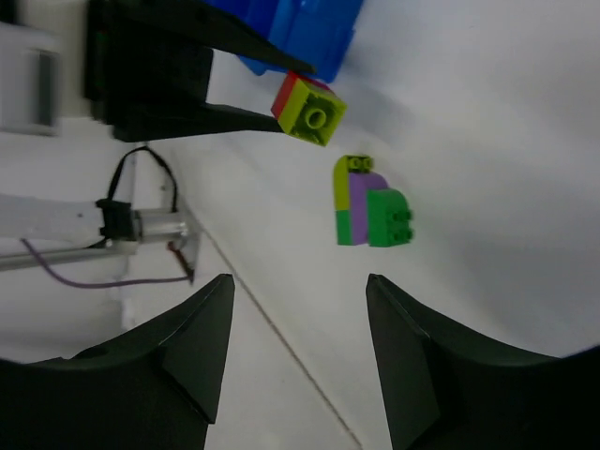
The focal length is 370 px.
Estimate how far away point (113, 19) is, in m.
0.182
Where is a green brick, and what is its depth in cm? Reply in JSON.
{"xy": [388, 211], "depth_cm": 29.5}
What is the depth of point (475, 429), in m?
0.061
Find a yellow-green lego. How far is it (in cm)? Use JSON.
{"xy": [313, 112], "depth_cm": 23.3}
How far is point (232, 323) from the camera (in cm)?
57.5
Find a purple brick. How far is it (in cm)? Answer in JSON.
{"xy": [361, 182], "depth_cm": 30.9}
